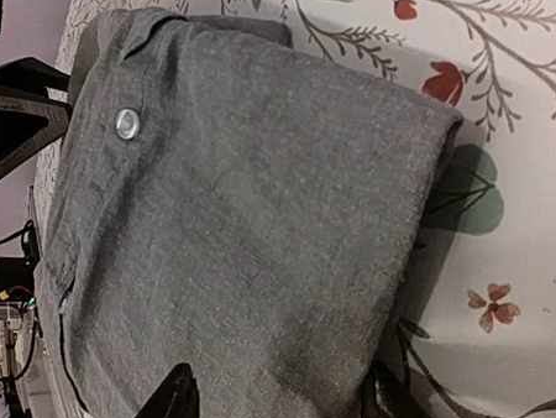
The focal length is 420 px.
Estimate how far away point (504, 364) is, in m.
0.070
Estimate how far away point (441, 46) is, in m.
0.091
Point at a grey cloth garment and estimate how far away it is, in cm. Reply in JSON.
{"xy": [234, 241], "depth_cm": 12.4}
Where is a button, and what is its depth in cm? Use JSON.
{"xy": [129, 124], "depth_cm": 16.6}
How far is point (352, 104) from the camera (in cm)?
9.8
